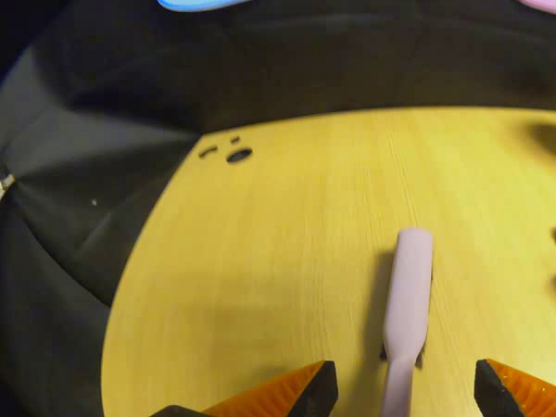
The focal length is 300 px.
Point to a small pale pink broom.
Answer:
[401, 338]

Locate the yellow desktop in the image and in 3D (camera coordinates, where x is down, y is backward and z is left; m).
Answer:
(271, 246), at (0.050, -0.345, 0.009)

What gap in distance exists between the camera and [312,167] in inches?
17.26

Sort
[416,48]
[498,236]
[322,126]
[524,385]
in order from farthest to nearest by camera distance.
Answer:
[322,126], [416,48], [498,236], [524,385]

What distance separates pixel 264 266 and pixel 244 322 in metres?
0.074

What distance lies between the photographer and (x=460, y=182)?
12.99 inches

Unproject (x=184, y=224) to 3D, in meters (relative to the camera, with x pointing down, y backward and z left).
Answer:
(0.023, -0.429, 0.141)

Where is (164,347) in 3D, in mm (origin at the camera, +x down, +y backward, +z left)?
(165, -292, 147)

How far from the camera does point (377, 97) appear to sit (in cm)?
47.9

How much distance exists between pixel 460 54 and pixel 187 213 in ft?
1.704

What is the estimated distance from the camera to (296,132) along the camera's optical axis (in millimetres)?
527

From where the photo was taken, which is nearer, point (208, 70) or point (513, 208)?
point (513, 208)

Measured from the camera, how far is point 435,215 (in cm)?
30.2

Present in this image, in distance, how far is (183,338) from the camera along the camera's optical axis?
11.52 inches

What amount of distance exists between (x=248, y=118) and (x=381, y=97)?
0.249 m

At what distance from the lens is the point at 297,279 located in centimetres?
30.1

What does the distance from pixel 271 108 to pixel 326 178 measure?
218mm

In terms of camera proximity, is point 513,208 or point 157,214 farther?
point 157,214

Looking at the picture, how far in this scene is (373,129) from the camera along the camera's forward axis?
0.476m
